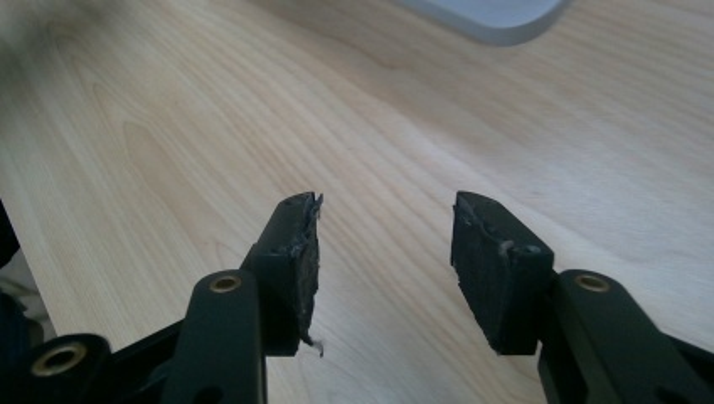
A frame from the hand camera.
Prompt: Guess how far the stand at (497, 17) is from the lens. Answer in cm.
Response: 15.1 cm or so.

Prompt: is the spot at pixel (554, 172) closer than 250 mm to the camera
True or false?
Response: true

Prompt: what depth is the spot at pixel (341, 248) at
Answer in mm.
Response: It's roughly 167 mm from the lens.

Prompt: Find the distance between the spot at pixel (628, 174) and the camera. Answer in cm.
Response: 12.9 cm or so.

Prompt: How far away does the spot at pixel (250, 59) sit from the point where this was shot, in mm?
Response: 217 mm.

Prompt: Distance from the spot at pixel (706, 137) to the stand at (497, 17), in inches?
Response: About 3.4 in.

